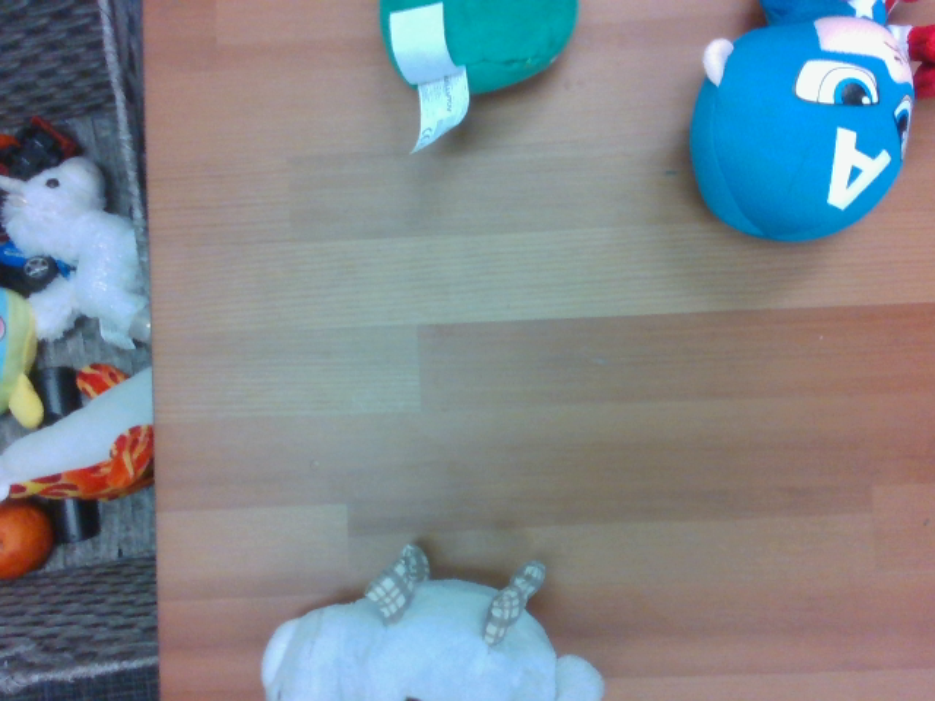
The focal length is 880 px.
> Which is farther from the spot the photo was taken from, the white plush at (x=56, y=218) or the blue round plush at (x=767, y=145)?
white plush
> Set the gripper width for the blue round plush at (x=767, y=145): how wide is it (inches)? Number only.
3.4
